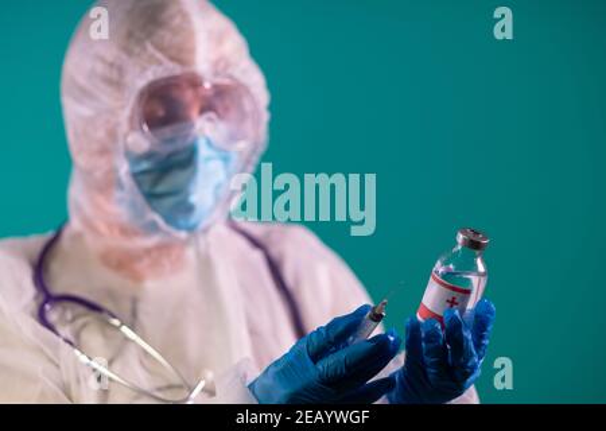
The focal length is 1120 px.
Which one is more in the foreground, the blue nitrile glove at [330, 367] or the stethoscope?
the blue nitrile glove
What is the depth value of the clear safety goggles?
approx. 1.36 m
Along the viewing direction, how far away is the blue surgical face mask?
approx. 1.38 m
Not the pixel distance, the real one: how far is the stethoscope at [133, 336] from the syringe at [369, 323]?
approx. 0.33 m
